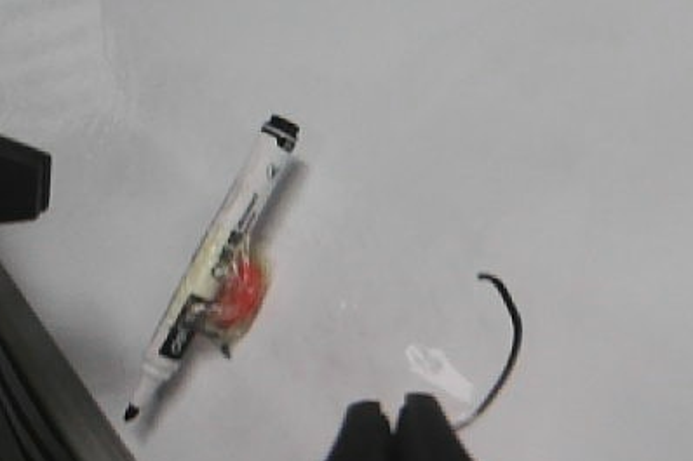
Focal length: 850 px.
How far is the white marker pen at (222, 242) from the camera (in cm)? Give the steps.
Physical size ≈ 13.6 cm
Endpoints: (129, 419), (288, 120)
Apparent size = √((288 − 129)² + (419 − 120)²) = 339 px
Distance from the camera = focal length × physical size / apparent size = 850 × 13.6 / 339 = 34.1 cm
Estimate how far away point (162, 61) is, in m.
0.45
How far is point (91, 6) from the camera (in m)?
0.52
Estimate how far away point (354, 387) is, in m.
0.31
